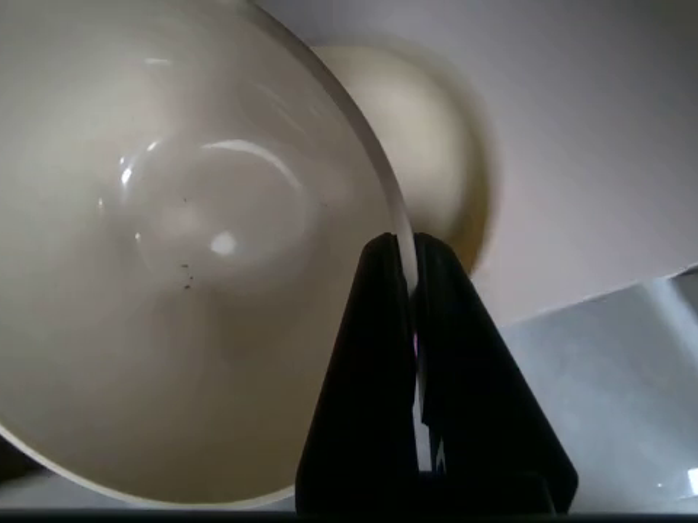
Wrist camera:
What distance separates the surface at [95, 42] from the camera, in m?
0.158 m
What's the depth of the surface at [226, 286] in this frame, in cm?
20.6 cm
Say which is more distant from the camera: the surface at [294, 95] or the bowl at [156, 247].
The bowl at [156, 247]
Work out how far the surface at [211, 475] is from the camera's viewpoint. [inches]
6.5 in
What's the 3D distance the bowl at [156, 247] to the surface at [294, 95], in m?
0.093 m
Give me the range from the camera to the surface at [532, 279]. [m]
0.218 m
